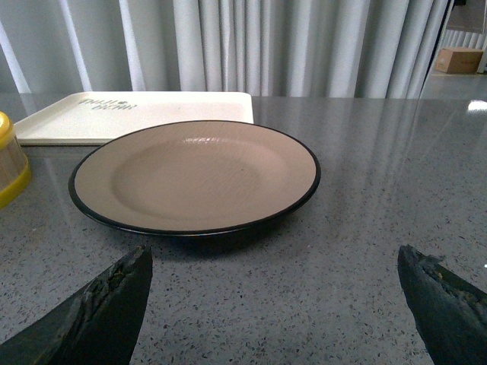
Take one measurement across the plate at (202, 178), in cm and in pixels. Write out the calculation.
True size ≈ 21.2 cm
Edge pixels: (70, 178), (319, 178)
Size in pixels = 319 − 70 = 249 px
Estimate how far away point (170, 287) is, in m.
0.218
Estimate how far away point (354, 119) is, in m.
0.558
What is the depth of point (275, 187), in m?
0.282
